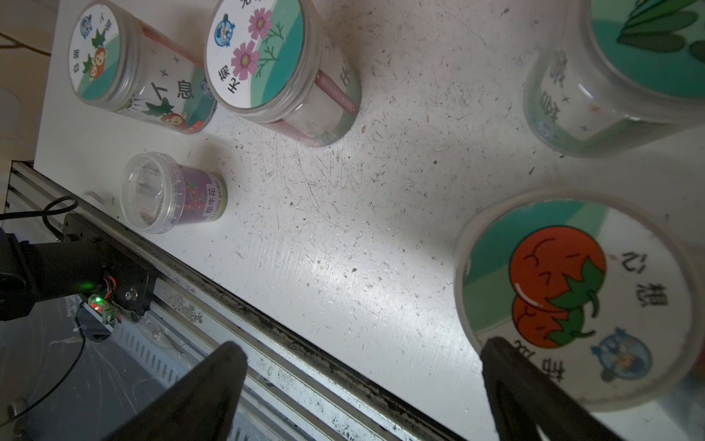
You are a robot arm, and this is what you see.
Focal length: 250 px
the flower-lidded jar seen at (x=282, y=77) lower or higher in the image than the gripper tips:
higher
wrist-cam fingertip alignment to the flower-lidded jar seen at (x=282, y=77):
5 centimetres left, 9 centimetres up
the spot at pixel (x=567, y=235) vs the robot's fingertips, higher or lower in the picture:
higher
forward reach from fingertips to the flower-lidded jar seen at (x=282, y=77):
10 centimetres
